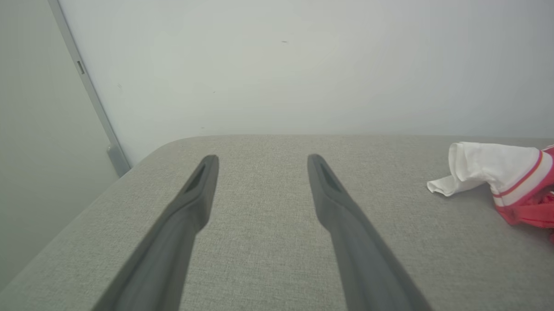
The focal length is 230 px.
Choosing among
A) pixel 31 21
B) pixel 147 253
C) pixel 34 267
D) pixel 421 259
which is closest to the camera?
pixel 147 253

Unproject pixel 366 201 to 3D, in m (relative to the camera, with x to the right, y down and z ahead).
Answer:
(0.107, 0.055, 0.272)

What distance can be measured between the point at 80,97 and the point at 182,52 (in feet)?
1.17

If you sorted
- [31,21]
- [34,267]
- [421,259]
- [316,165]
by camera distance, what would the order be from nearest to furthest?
[316,165] → [421,259] → [34,267] → [31,21]

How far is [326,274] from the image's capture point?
205mm

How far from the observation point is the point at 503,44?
0.47 meters

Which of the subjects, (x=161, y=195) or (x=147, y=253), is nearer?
(x=147, y=253)

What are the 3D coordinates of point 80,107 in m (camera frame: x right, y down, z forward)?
(-0.593, -0.145, 0.636)

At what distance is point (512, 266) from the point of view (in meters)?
0.19

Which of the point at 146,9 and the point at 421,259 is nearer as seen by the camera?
the point at 421,259

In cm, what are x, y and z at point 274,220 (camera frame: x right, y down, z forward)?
(-0.4, 7.4, 26.0)

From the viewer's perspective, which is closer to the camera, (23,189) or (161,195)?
(161,195)

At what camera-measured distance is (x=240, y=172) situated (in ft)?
1.14

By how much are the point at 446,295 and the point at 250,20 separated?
0.59m

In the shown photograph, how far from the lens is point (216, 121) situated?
685 millimetres

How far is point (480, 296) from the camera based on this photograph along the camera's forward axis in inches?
7.03

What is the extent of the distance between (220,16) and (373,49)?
373mm

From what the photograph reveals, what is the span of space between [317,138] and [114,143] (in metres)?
0.74

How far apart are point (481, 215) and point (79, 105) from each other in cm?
92.9

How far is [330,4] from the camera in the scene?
1.579ft

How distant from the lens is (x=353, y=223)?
0.07 meters

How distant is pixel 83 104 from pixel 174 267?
0.83m

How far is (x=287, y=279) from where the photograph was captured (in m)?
0.20
